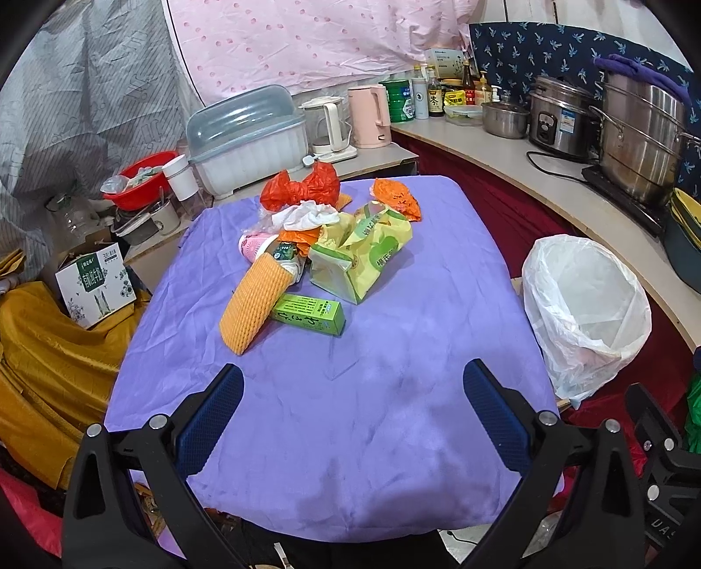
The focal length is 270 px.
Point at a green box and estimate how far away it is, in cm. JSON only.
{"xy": [309, 313], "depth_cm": 32.9}
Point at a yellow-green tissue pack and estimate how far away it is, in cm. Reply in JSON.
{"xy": [364, 258], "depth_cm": 36.9}
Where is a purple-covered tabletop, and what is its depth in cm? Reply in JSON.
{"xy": [394, 350], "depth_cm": 32.2}
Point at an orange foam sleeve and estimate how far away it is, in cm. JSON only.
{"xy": [252, 302], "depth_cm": 32.6}
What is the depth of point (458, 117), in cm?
83.4
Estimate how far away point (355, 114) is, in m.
0.843
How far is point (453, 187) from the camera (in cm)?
58.6
